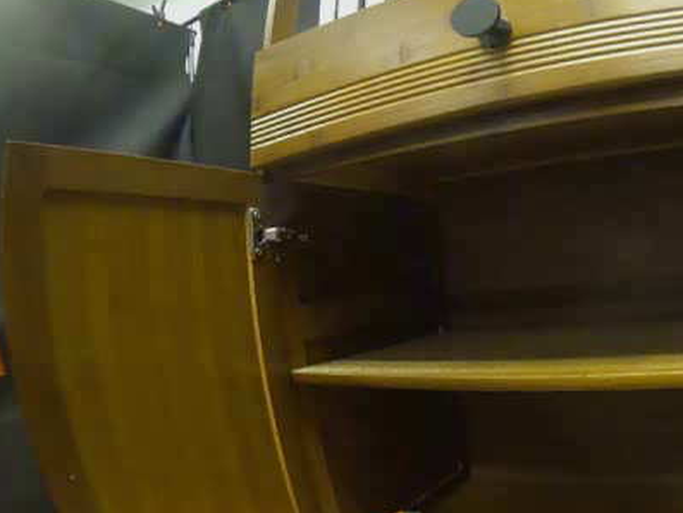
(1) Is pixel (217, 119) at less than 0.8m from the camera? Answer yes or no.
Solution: No
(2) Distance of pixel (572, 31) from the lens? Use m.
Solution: 0.377m
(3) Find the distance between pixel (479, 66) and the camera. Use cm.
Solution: 42.7cm
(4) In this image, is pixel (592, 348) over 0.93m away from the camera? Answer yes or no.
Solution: No
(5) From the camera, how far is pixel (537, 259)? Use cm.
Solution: 77.7cm
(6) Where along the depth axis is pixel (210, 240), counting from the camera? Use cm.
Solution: 55.2cm
